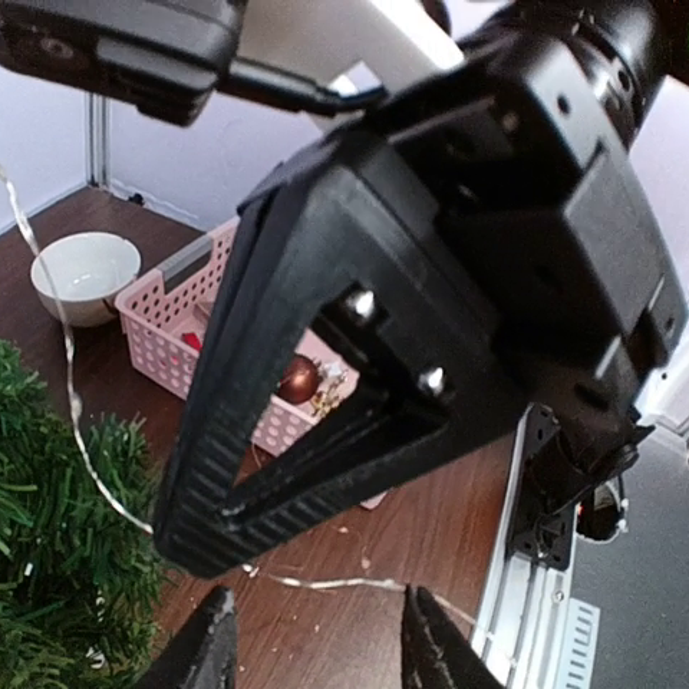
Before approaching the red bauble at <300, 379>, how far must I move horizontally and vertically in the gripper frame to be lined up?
In the end effector's frame, pointing the fingers straight at the red bauble at <300, 379> calls for a shift of 19 mm left and 115 mm down.
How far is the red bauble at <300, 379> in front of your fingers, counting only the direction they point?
Projected onto the approach axis, the distance from the fingertips to the red bauble at <300, 379> comes to 338 mm.
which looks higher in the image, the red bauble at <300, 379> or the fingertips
In the image, the red bauble at <300, 379> appears higher than the fingertips.
